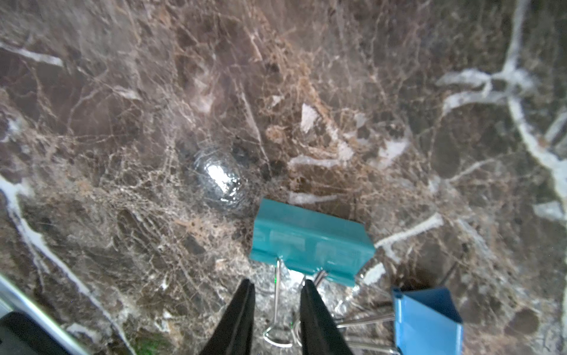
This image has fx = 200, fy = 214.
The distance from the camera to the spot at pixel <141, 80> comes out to 4 in.
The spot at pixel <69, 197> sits 4 in from the camera.
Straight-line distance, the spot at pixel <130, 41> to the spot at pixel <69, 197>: 3 in.
